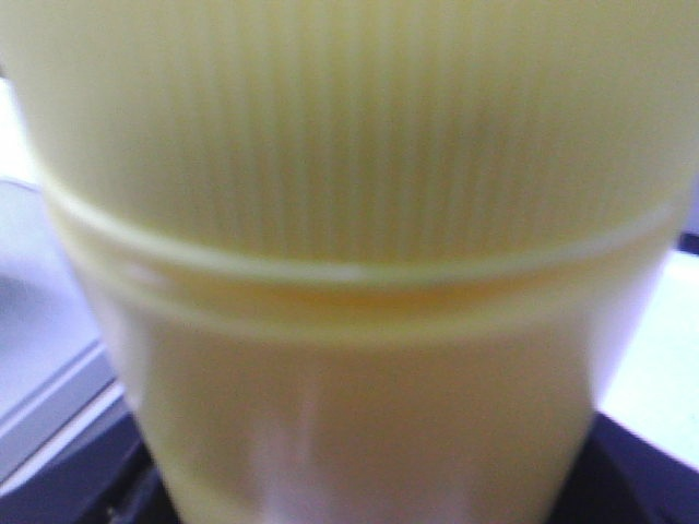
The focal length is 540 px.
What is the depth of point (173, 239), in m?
0.131
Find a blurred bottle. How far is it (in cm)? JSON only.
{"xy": [350, 263], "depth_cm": 12.4}
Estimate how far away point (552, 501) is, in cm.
7.2
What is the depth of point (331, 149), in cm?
11.5
